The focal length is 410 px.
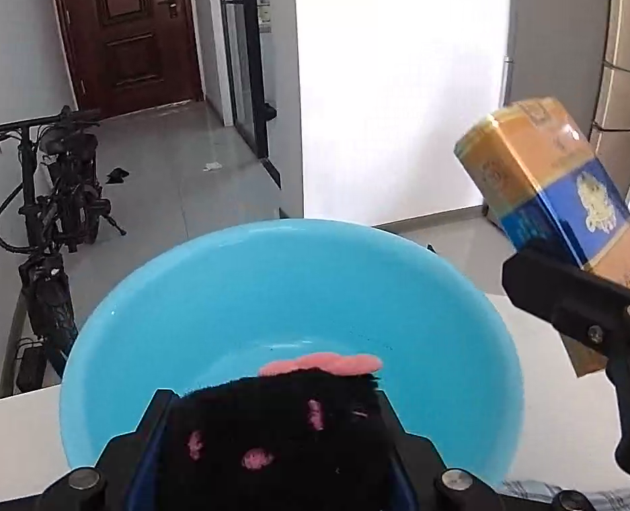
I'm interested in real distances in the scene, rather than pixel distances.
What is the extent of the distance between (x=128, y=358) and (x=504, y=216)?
273 mm

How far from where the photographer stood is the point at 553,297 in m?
0.10

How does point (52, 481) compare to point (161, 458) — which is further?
point (52, 481)

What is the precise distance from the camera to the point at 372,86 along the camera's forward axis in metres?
1.41

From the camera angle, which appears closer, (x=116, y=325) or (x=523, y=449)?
(x=116, y=325)

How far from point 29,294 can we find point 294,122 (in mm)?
1083

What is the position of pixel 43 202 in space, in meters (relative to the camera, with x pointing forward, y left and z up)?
(1.012, 0.783, 0.174)

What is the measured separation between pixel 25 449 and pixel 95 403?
17.1 cm

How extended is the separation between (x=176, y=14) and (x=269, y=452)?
396.8cm

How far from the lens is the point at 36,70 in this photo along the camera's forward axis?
2070mm

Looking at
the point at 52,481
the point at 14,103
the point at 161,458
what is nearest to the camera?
the point at 161,458

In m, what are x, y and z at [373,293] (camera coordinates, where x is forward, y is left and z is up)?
(0.363, -0.052, -0.033)

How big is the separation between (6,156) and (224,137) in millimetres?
1614

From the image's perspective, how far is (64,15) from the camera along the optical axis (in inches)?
105.69

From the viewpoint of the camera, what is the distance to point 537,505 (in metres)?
0.07

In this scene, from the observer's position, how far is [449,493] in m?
0.07

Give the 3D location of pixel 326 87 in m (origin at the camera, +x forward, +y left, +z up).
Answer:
(1.361, -0.050, 0.587)

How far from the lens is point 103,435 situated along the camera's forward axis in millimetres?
211

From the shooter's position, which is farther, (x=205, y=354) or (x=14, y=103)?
(x=14, y=103)

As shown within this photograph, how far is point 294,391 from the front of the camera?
0.299 ft

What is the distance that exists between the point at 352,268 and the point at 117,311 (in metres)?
0.20

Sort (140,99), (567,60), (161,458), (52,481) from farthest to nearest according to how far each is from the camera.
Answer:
(140,99)
(567,60)
(52,481)
(161,458)

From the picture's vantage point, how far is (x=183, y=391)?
336 mm
